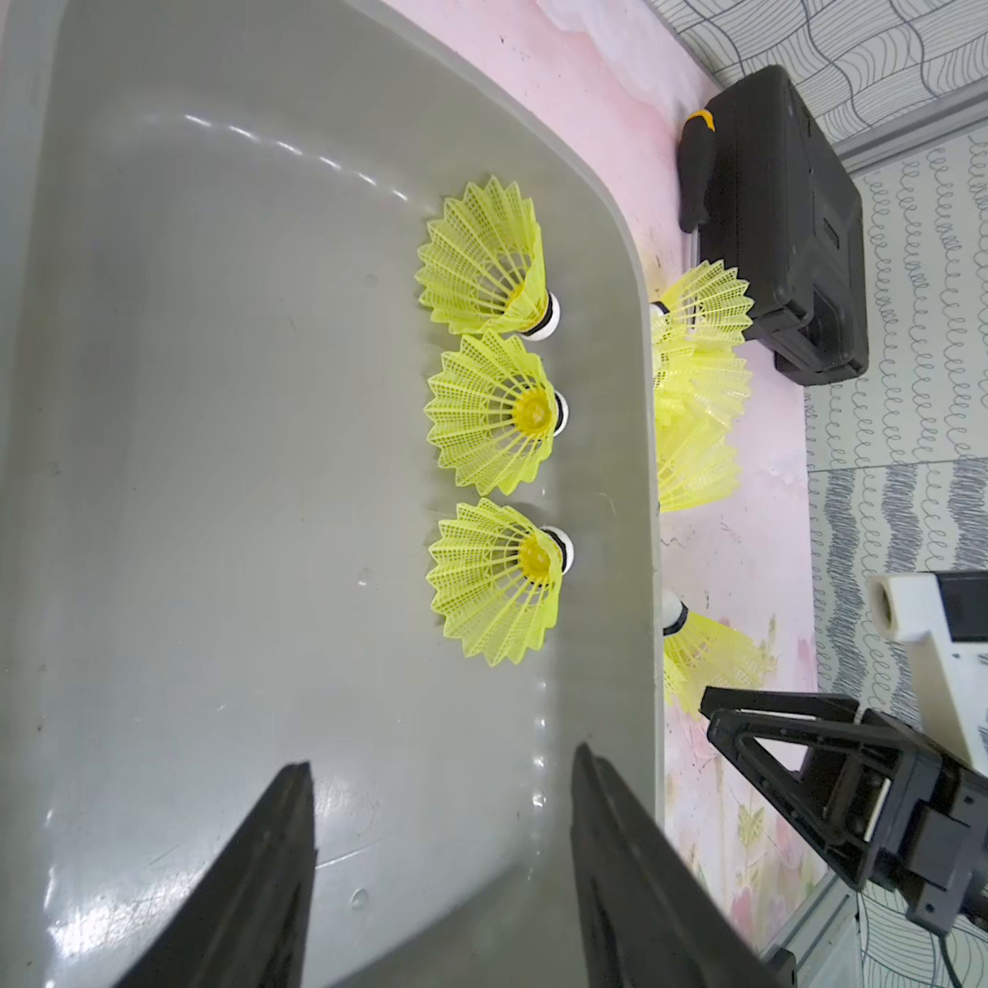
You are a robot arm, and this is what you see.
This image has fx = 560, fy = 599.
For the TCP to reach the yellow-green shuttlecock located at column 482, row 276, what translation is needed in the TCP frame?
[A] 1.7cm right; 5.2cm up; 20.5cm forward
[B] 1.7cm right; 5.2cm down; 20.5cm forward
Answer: A
